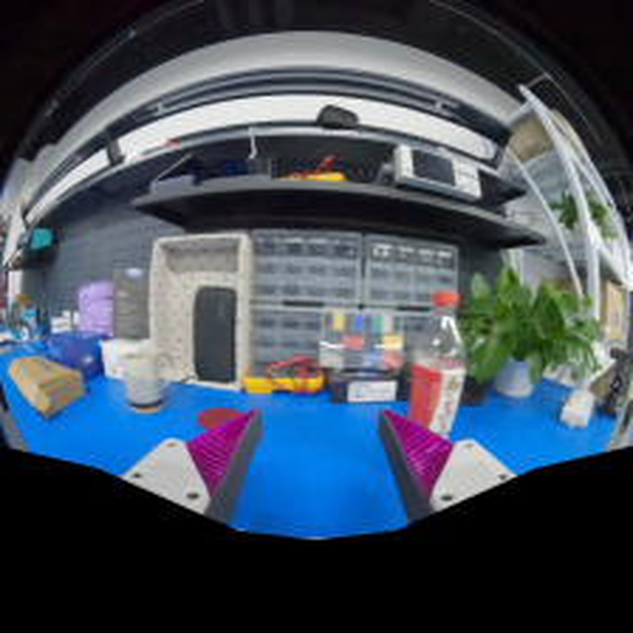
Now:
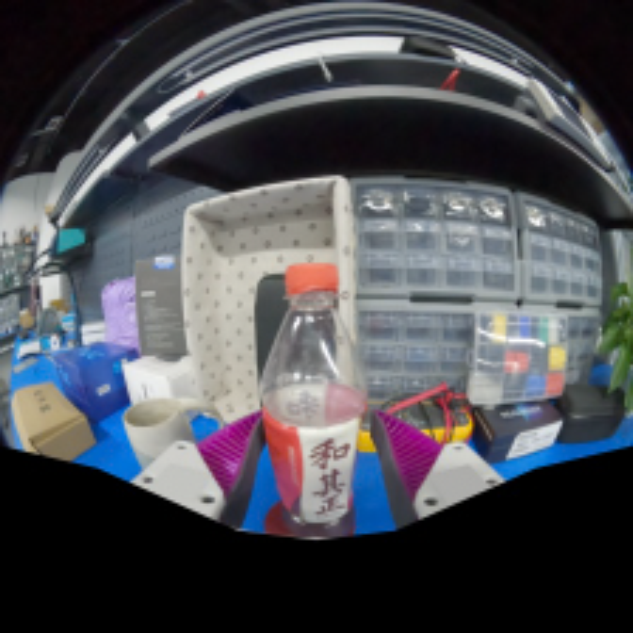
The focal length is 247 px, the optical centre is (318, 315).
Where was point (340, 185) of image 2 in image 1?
[243, 239]
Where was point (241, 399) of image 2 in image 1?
[180, 368]
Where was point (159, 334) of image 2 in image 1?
[128, 323]
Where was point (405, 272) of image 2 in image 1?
[280, 288]
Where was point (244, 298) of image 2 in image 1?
[185, 300]
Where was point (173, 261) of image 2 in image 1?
[141, 273]
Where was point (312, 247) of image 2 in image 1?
[227, 271]
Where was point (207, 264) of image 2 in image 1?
[164, 277]
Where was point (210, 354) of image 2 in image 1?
[162, 337]
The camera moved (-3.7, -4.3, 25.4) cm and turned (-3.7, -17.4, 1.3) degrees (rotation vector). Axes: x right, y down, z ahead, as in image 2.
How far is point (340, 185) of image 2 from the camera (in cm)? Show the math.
Same point in image 1: (243, 239)
Lens distortion: too large to triangulate
Depth ≈ 25.6 cm
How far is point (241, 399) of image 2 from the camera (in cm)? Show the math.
Same point in image 1: (180, 368)
Lens distortion: too large to triangulate
Depth ≈ 41.2 cm
